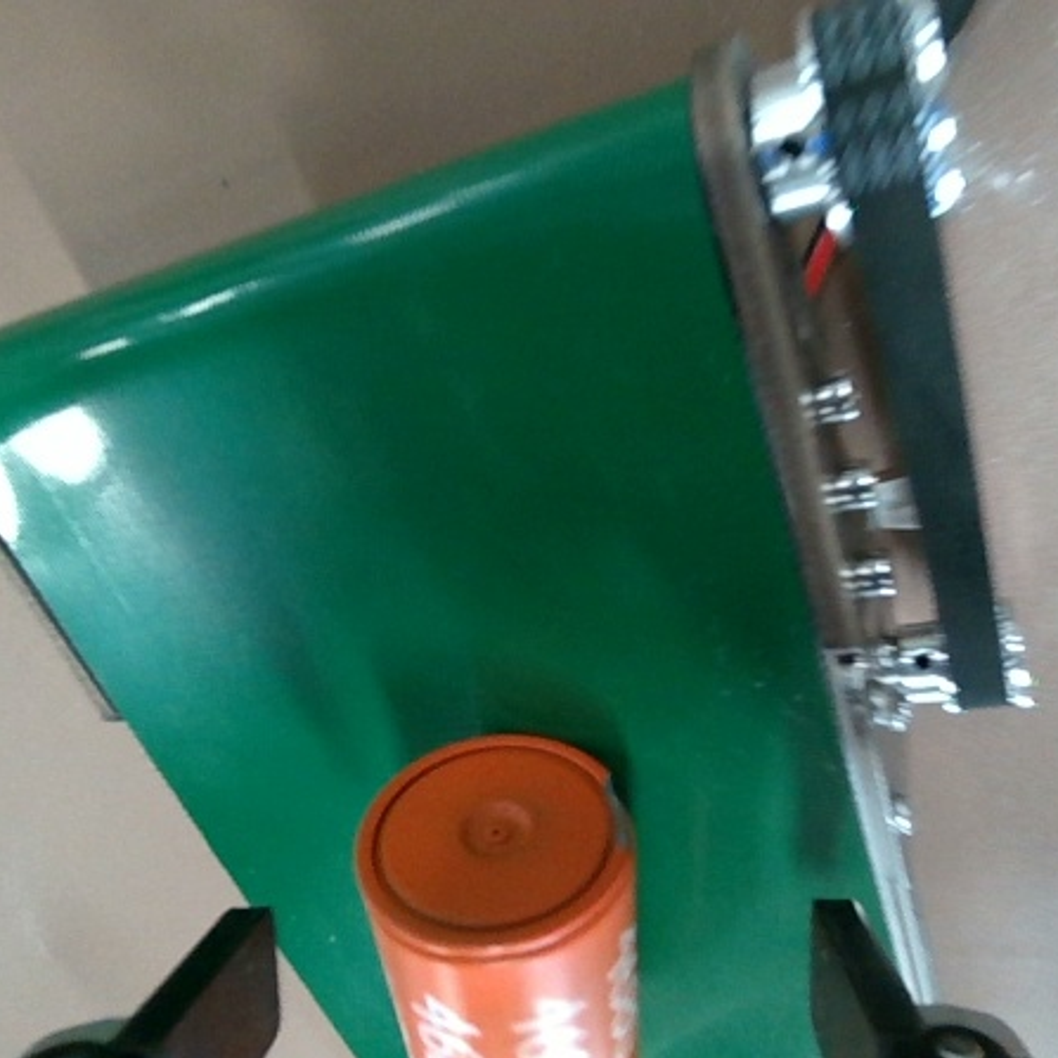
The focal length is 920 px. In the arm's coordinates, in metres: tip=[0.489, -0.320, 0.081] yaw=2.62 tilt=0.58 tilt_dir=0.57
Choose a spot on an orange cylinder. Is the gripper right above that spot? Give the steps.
Orange cylinder: at (495, 850)
Spot straight below the gripper: (548, 925)
Gap right in the image ≈ -0.004 m
Gap up in the image ≈ 0.028 m
Image right, in the arm's axes = (cos(yaw), sin(yaw)) = (cos(2.62), sin(2.62)) = (-0.867, 0.498)
Image up, in the arm's axes = (-sin(yaw), cos(yaw)) = (-0.498, -0.867)
Move = gap right · image right + gap up · image up = -0.004 · (-0.867, 0.498) + 0.028 · (-0.498, -0.867) = (-0.010, -0.026) m
Goal = tip + move = (0.489, -0.320) + (-0.010, -0.026) = (0.479, -0.346) m
Length of the move = √((-0.010)² + (-0.026)²) = 0.028 m
Lined up (within 0.02 m)? 0.028 ≥ 0.02, so no
